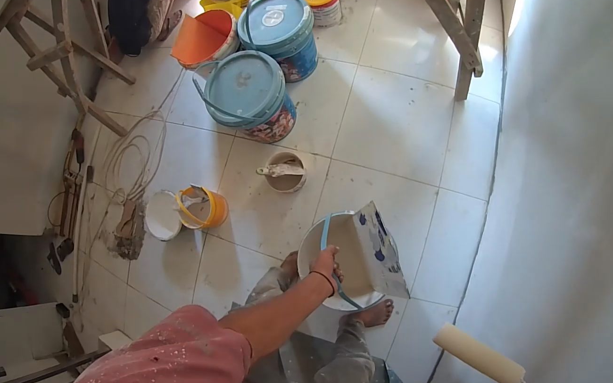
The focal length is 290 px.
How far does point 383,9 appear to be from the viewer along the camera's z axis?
136.5 centimetres

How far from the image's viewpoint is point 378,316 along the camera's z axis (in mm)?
1161

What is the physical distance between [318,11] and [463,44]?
78.4cm

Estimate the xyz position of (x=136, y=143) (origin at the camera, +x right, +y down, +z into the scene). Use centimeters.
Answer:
(-112.6, -31.7, 165.6)

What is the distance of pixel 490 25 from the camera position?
129.8 centimetres

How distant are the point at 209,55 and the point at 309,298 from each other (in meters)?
1.060

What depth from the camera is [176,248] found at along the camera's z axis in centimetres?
146.7

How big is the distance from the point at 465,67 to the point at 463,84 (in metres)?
0.137

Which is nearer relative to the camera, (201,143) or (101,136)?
(201,143)

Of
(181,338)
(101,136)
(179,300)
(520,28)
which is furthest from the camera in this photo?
(101,136)

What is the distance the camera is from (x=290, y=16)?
1.050m

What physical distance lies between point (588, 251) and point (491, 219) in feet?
2.259

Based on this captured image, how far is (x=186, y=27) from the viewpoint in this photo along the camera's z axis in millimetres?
1119

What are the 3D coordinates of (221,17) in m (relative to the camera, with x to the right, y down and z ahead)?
(-0.398, -0.782, 1.096)

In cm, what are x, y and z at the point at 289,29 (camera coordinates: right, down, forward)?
(-7.7, -64.8, 103.3)

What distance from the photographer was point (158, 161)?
1.570m

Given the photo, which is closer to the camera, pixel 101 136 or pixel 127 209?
pixel 127 209

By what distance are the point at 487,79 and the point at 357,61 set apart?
770 mm

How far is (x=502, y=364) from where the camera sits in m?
0.411

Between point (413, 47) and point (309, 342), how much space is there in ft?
5.288

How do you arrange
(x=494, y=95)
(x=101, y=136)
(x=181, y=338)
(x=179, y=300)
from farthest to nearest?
1. (x=101, y=136)
2. (x=179, y=300)
3. (x=494, y=95)
4. (x=181, y=338)

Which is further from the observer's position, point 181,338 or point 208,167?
point 208,167

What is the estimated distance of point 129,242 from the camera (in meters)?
1.550
